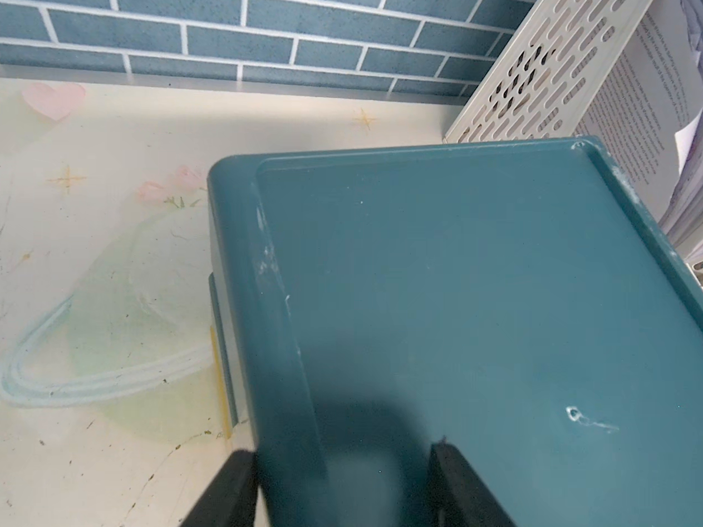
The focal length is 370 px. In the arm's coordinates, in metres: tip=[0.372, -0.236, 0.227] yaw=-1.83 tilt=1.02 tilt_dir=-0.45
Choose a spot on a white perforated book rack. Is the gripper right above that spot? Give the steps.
White perforated book rack: at (565, 27)
Going straight down, the gripper lands at: (343, 448)
Gap right in the image ≈ 0.215 m
Gap up in the image ≈ 0.312 m
Image right, in the arm's axes = (cos(yaw), sin(yaw)) = (cos(-1.83), sin(-1.83)) = (-0.256, -0.967)
Image up, in the arm's axes = (-sin(yaw), cos(yaw)) = (0.967, -0.256)
Move = gap right × image right + gap up × image up = 0.215 × (-0.256, -0.967) + 0.312 × (0.967, -0.256) = (0.247, -0.288) m
Goal = tip + move = (0.372, -0.236) + (0.247, -0.288) = (0.619, -0.524) m
Length of the move = √(0.247² + (-0.288)²) = 0.379 m
Lined up (within 0.02 m)? 0.379 ≥ 0.02, so no
